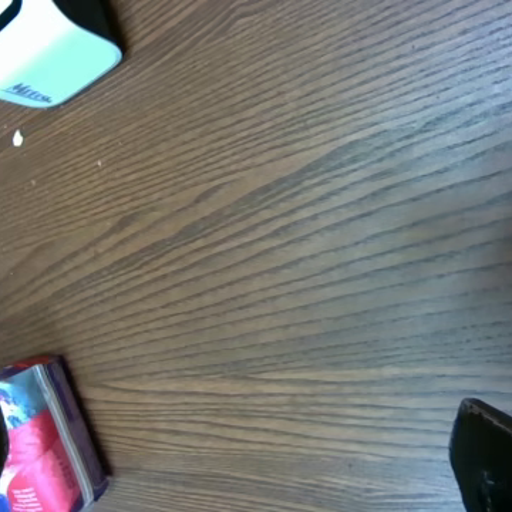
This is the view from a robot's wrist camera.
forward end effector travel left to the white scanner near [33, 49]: 21.2 centimeters
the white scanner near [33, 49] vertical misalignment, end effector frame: up by 6.9 centimeters
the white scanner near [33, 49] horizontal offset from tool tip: left by 11.1 centimeters
